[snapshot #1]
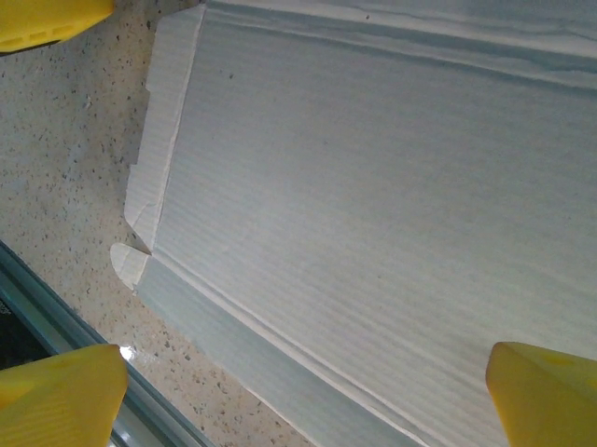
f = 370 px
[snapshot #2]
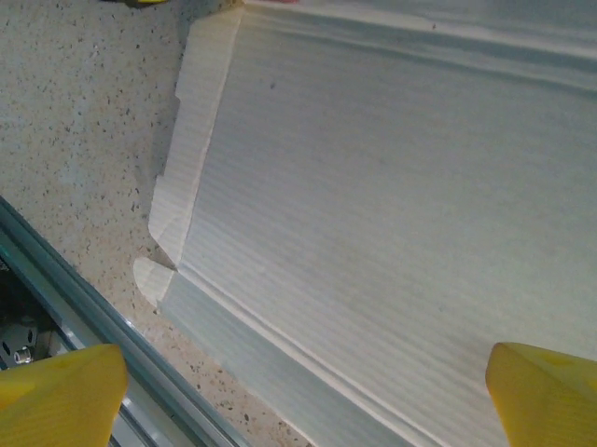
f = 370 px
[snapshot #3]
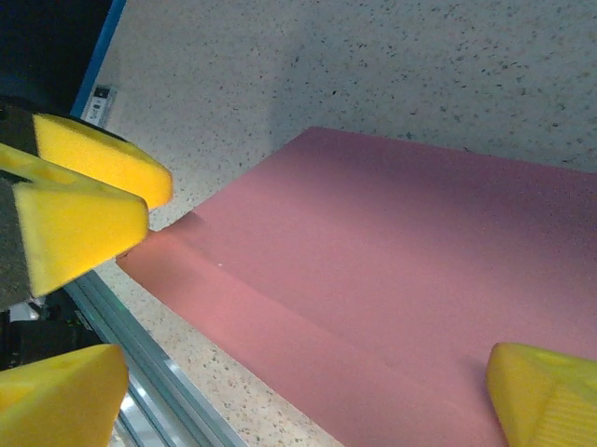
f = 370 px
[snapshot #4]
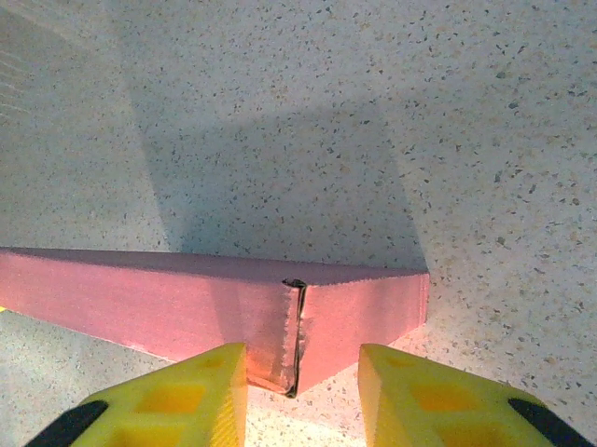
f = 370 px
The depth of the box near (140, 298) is 12.3 cm.
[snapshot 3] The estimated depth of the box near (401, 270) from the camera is 14.1 cm.
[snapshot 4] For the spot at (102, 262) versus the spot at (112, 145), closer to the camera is the spot at (102, 262).
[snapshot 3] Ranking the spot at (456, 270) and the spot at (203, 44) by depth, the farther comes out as the spot at (203, 44).
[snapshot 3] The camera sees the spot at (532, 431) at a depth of 7.7 cm.
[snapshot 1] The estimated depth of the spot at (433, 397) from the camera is 12.5 cm.
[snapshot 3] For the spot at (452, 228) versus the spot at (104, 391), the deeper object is the spot at (452, 228).
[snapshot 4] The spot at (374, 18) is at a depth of 22.4 cm.
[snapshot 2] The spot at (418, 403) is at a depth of 12.7 cm.
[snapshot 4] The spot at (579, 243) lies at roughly 16.2 cm from the camera.
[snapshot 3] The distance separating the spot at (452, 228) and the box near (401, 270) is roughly 3.3 cm.
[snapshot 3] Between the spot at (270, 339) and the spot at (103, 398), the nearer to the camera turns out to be the spot at (103, 398).
